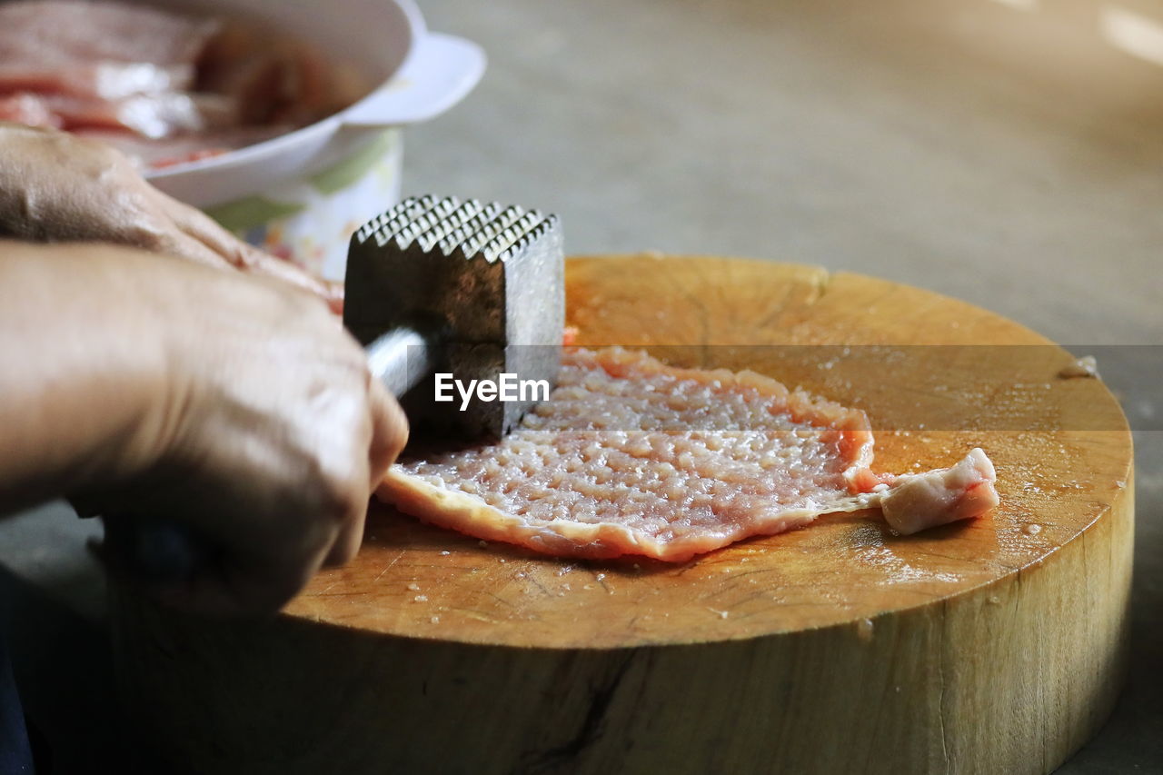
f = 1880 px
Along the viewing direction, how far away is the point at column 568, row 561? Tell me briefly.
Around 50.7 cm.

I want to know how far the pounded pork cutlet located at column 671, row 464 is from the metal mallet head located at column 457, row 305. Tell me briefly.
Around 7.7 cm.

For this image, determine the depth of the pounded pork cutlet located at column 671, row 464. Answer in a sentence.
The depth is 54.3 cm.

How far do you reckon the point at column 568, row 561 is from the point at column 651, row 501? Answer in a sentence.
I get 3.4 cm.

40 cm — is the metal mallet head located at column 457, row 305 closer than that to the camera? True or false?
False.

How far is the point at column 1028, row 353 from where the picture was taken? Tell me briefly.
59.8 cm.

What is the Euclidean distance between the point at column 661, row 289 and the point at column 1028, row 353? Answer in a sentence.
My estimate is 12.8 cm.

